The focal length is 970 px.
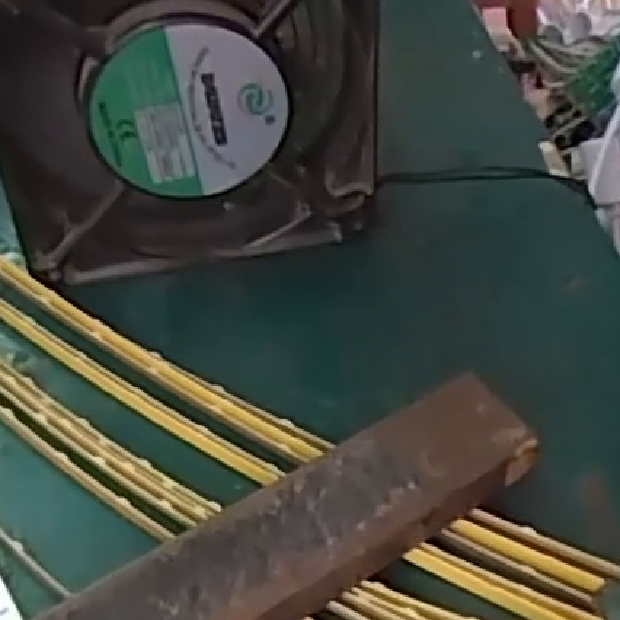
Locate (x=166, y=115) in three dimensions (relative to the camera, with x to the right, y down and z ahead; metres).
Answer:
(-0.043, -0.059, 0.297)

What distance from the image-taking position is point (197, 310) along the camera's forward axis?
0.322m

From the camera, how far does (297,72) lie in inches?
16.68

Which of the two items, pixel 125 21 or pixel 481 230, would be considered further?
pixel 481 230

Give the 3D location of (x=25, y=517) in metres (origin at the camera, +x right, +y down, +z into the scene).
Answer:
(-0.077, 0.056, 0.269)

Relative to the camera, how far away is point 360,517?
23.4 centimetres

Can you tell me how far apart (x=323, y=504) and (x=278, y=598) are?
1.04 inches

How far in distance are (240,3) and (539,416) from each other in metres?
0.155

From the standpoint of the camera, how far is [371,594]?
23.6 cm

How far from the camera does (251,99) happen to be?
0.983 ft

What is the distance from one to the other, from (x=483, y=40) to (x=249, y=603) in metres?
0.326

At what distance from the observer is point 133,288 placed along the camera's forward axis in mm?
331

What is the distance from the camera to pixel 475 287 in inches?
13.18

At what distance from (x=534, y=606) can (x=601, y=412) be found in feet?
0.247

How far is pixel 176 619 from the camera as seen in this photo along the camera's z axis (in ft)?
0.714

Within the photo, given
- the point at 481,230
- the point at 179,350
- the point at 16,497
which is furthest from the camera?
the point at 481,230

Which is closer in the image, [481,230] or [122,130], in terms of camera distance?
[122,130]

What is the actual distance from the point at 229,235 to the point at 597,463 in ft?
0.493

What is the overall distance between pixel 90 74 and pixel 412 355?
0.425ft

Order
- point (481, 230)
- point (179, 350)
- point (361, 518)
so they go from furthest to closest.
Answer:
1. point (481, 230)
2. point (179, 350)
3. point (361, 518)

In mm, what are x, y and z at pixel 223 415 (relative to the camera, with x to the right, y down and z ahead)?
(-25, 30, 283)

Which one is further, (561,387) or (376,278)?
(376,278)

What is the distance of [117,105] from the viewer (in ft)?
0.954
